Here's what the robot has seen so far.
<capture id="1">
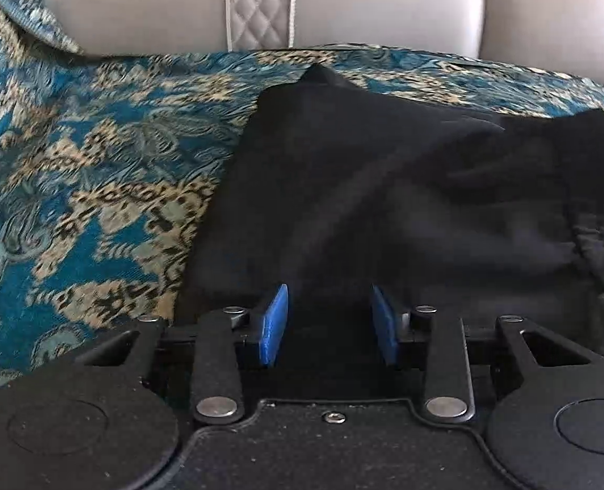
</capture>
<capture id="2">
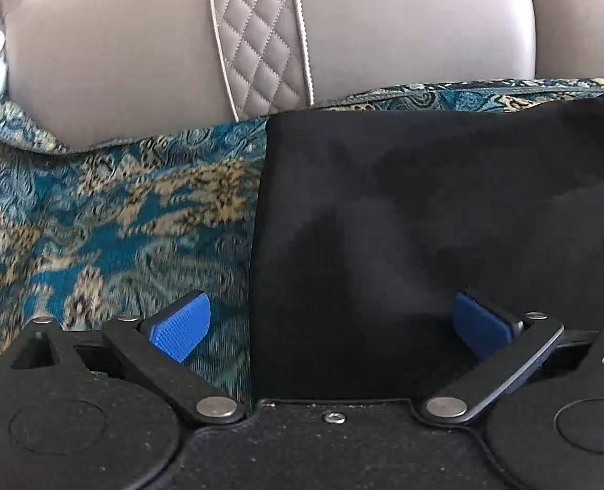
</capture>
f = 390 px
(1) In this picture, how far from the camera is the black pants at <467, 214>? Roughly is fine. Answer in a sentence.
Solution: Relative to the camera, the black pants at <467, 214> sit at a depth of 0.19m.
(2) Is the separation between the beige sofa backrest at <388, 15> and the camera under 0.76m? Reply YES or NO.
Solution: YES.
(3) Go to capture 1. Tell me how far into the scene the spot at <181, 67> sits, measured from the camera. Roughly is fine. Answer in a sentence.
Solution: The estimated depth of the spot at <181, 67> from the camera is 0.45m.
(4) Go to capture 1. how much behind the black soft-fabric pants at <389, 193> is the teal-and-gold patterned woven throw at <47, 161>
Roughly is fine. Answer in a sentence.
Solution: The extra depth of the teal-and-gold patterned woven throw at <47, 161> over the black soft-fabric pants at <389, 193> is 0.05m.
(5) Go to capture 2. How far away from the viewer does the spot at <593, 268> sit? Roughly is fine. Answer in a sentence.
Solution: Seen from the camera, the spot at <593, 268> lies at a depth of 0.14m.
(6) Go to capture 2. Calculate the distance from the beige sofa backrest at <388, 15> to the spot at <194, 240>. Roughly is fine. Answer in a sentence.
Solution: Going straight from the beige sofa backrest at <388, 15> to the spot at <194, 240> covers 0.29m.
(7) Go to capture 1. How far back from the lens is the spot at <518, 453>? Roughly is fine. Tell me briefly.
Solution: Measured from the camera, the spot at <518, 453> is 0.05m away.
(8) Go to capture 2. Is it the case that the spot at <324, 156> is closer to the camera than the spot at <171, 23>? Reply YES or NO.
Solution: YES.
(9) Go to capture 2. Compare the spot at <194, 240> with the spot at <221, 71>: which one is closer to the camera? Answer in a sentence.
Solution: Of the spot at <221, 71> and the spot at <194, 240>, the one nearer the lens is the spot at <194, 240>.
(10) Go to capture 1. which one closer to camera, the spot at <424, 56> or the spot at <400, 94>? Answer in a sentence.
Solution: Between the spot at <400, 94> and the spot at <424, 56>, the nearer to the camera turns out to be the spot at <400, 94>.
